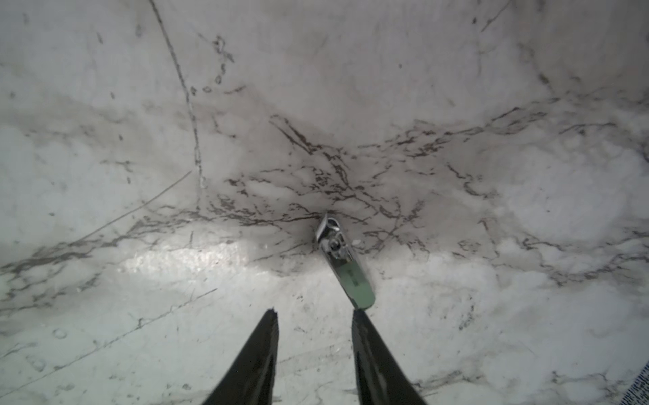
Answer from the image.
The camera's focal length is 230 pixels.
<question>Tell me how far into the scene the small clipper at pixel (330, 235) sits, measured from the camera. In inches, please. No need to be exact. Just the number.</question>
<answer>4</answer>
